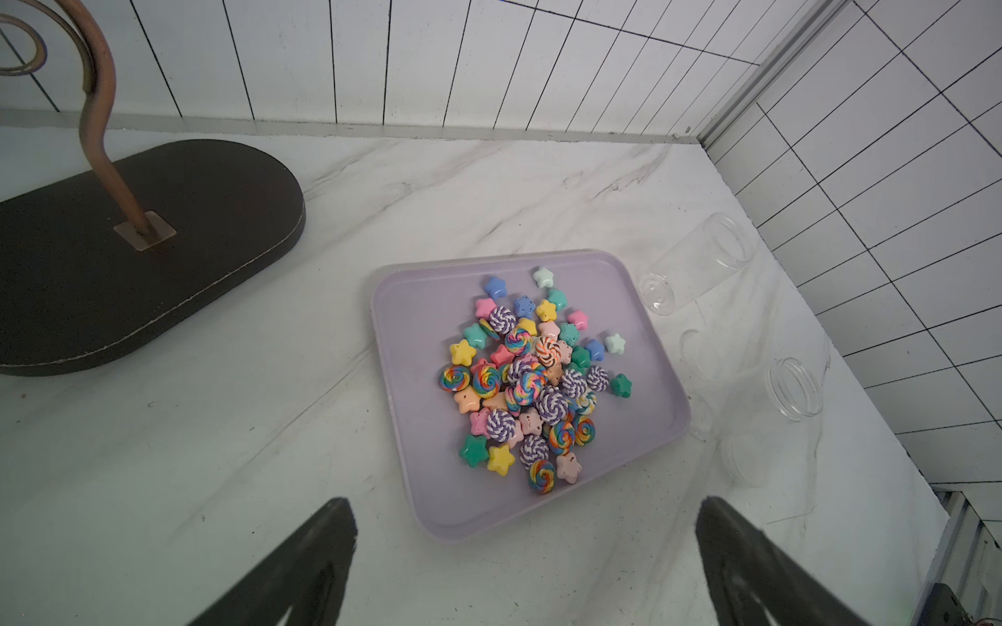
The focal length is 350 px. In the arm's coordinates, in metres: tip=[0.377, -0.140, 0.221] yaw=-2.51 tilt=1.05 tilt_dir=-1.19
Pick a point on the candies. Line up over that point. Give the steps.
Candies: pixel (532, 378)
Where the gripper would land: (411, 527)
Gap right in the image ≈ 0.084 m
Gap up in the image ≈ 0.105 m
Image right, in the arm's axes = (cos(yaw), sin(yaw)) = (cos(-2.51), sin(-2.51)) = (-0.807, -0.590)
Image up, in the arm's axes = (-sin(yaw), cos(yaw)) = (0.590, -0.807)
Move = gap right × image right + gap up × image up = 0.084 × (-0.807, -0.590) + 0.105 × (0.590, -0.807) = (-0.006, -0.134) m
Target = tip + move = (0.377, -0.140) + (-0.006, -0.134) = (0.371, -0.274) m
Distance to move = √((-0.006)² + (-0.134)²) = 0.134 m
Lined up before moving (within 0.02 m)? 0.134 ≥ 0.02, so no
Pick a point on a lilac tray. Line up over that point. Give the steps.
Lilac tray: pixel (423, 324)
Where the gripper would land: (411, 527)
Gap right in the image ≈ -0.011 m (as if seen from straight overhead; perspective puts the point's pixel right of the landing spot)
Gap up in the image ≈ 0.148 m
Image right, in the arm's axes = (cos(yaw), sin(yaw)) = (cos(-2.51), sin(-2.51)) = (-0.807, -0.590)
Image up, in the arm's axes = (-sin(yaw), cos(yaw)) = (0.590, -0.807)
Move = gap right × image right + gap up × image up = -0.011 × (-0.807, -0.590) + 0.148 × (0.590, -0.807) = (0.096, -0.113) m
Target = tip + move = (0.377, -0.140) + (0.096, -0.113) = (0.473, -0.253) m
Distance to move = √(0.096² + (-0.113)²) = 0.148 m
Lined up before moving (within 0.02 m)? 0.148 ≥ 0.02, so no
